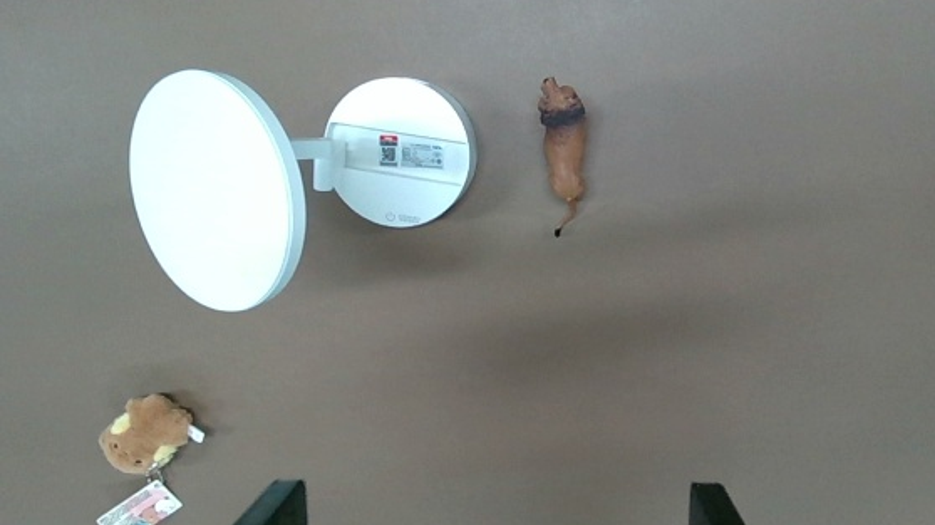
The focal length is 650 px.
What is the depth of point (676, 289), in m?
0.55
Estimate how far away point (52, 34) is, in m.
0.53
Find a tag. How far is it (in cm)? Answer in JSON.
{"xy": [154, 504], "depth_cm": 63.6}
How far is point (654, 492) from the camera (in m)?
0.60
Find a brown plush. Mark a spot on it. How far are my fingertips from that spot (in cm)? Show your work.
Where the fingertips would meet: pixel (500, 497), depth ≈ 16.4 cm
Brown plush: pixel (143, 438), depth ≈ 58.6 cm
Ahead = object depth - fingertip depth = 58.6 - 16.4 = 42.2 cm
Right of the fingertips ≈ -35.2 cm
Down from the fingertips ≈ 10.8 cm
Total distance = √(ahead² + right² + down²) = √(42.2² + (-35.2)² + 10.8²) = 56.0 cm
